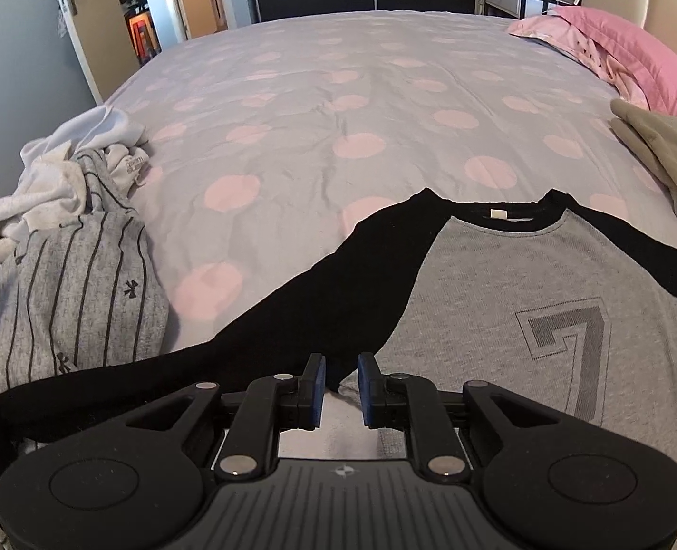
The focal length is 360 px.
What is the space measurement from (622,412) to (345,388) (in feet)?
0.78

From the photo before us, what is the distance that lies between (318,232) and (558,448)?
1.062 ft

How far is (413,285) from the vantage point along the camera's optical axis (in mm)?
302

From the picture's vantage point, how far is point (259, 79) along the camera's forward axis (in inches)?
26.70

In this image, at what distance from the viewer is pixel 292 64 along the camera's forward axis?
719mm

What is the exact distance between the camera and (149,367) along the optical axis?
0.786ft

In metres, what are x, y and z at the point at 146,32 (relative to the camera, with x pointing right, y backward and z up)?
(-1.857, -2.455, 2.333)

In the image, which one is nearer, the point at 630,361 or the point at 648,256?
the point at 630,361

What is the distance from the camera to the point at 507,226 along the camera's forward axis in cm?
34.2

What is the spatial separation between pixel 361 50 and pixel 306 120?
403 mm

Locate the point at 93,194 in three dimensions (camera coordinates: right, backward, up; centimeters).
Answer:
(-28.6, -33.7, 9.4)

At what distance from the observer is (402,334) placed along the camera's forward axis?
27.3cm

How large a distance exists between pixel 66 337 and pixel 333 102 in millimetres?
529

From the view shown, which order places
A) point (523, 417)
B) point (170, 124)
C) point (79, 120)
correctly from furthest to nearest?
point (170, 124) > point (79, 120) > point (523, 417)

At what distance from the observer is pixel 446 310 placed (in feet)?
0.94

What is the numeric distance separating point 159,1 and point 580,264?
3.60m

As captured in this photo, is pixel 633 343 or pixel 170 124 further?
pixel 170 124

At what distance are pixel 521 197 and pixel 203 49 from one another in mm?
1124

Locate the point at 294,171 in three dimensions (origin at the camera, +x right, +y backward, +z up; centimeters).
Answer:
(-5.6, -43.5, 13.0)

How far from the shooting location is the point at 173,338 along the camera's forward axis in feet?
0.97

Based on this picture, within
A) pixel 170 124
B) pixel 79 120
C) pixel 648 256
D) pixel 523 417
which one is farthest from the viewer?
pixel 170 124

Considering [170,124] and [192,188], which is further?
[170,124]

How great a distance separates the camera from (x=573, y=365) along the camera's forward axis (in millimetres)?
243
